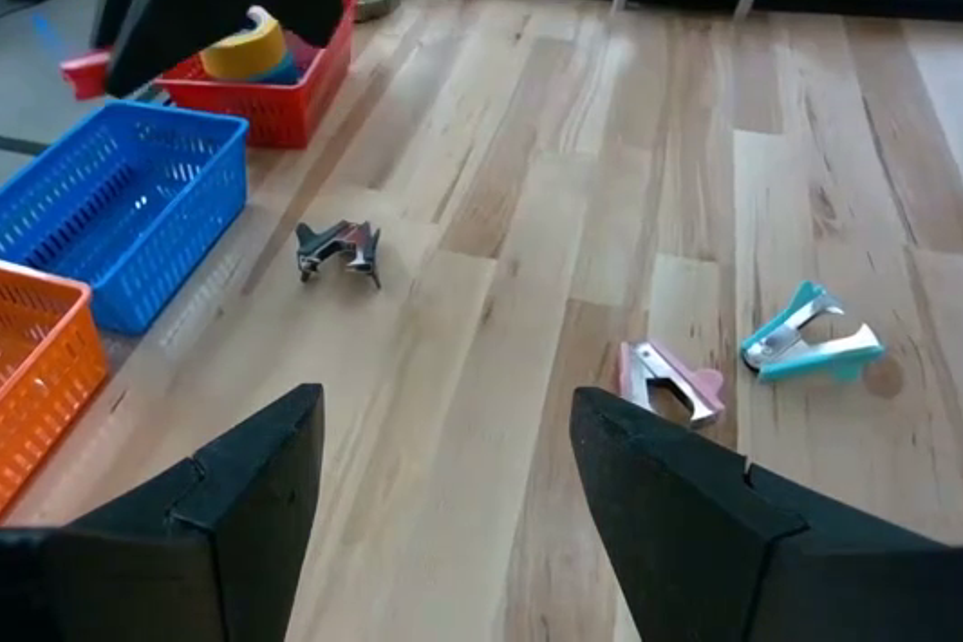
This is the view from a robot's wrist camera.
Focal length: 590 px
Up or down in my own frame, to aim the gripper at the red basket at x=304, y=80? up
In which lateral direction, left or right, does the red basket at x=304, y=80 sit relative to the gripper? left
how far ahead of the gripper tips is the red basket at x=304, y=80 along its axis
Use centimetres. 33.5 centimetres
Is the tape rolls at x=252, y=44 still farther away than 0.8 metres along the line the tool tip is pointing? nope
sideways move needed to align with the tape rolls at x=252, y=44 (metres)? left: 0.112 metres
